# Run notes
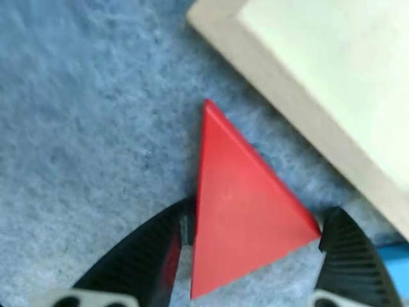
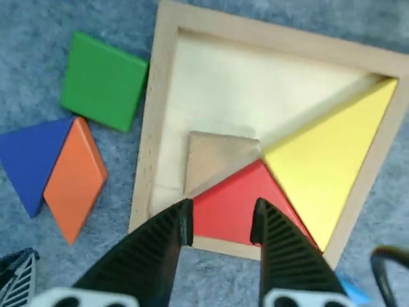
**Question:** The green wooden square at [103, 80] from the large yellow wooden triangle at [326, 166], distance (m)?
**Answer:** 0.115 m

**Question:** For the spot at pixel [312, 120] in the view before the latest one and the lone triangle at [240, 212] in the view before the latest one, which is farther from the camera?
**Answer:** the lone triangle at [240, 212] in the view before the latest one

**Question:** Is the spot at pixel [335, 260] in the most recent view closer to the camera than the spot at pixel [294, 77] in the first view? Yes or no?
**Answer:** no

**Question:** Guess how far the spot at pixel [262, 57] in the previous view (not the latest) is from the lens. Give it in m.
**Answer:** 0.075 m

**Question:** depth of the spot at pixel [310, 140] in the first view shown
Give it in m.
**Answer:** 0.086 m

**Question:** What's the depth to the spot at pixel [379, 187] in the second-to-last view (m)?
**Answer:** 0.096 m

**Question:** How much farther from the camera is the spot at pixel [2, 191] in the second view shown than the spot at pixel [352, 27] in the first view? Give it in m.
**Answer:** 0.087 m

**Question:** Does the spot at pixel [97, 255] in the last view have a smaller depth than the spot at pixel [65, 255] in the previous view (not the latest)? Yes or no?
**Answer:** no

